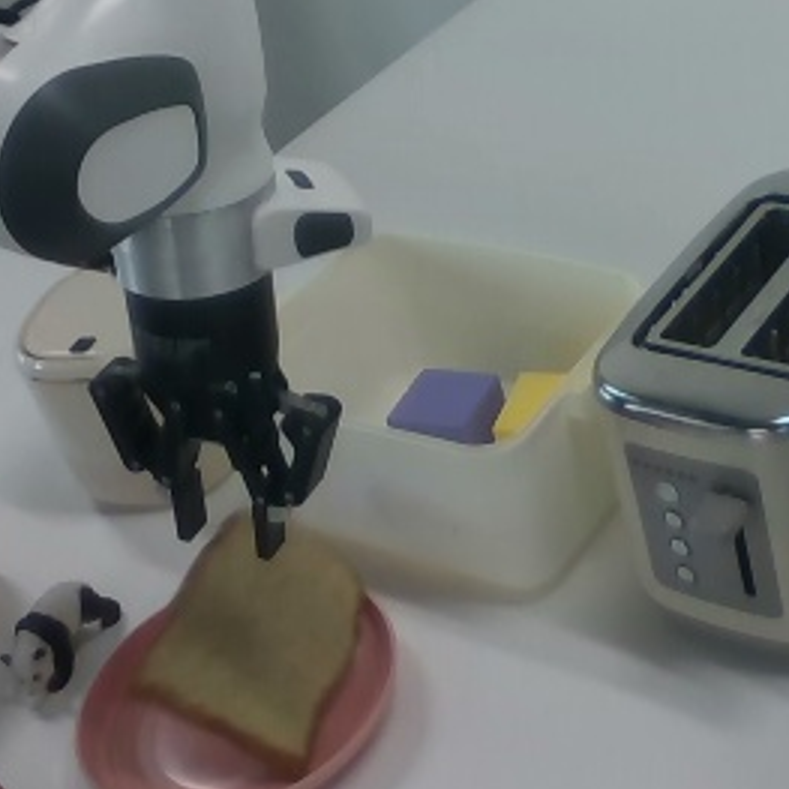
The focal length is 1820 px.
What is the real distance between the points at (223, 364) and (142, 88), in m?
0.18
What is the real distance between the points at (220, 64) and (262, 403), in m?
0.19
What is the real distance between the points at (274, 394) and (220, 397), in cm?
2.9
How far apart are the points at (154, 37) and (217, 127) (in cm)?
6.1
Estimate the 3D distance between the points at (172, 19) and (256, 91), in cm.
6.7
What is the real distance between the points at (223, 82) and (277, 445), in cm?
22.9
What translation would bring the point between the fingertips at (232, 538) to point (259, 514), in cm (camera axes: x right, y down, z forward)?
1.9, -1.8, -3.3
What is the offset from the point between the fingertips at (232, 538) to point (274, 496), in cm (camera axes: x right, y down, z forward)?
2.8, -2.8, -4.0
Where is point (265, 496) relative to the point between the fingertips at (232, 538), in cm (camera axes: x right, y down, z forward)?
2.4, -2.9, -4.3
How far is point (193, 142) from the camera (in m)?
0.82
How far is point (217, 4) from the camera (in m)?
0.83
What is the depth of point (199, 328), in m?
0.90
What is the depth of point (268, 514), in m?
0.99
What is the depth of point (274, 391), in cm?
94.9
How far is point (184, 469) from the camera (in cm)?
100.1
